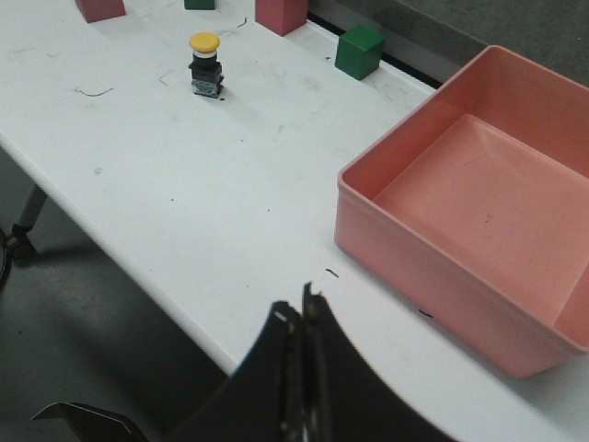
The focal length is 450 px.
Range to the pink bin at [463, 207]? About 52.2 cm.
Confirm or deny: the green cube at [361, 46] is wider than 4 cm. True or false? True.
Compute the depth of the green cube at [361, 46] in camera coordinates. About 62.5 cm.
